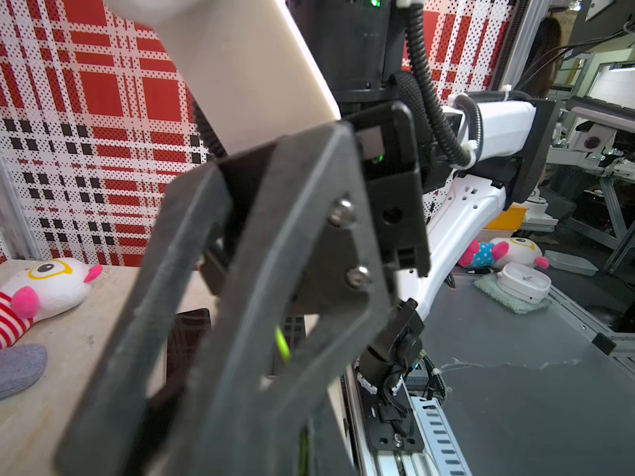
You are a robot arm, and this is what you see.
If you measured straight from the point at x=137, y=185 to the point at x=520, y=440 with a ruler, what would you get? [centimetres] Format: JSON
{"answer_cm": 79.3}
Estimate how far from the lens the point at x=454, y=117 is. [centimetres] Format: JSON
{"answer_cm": 26.5}
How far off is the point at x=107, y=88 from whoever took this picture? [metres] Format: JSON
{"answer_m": 0.490}
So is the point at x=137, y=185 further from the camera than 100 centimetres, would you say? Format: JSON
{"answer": false}
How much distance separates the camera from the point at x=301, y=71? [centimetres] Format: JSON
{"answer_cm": 8.7}
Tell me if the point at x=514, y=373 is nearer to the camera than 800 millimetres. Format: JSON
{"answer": true}
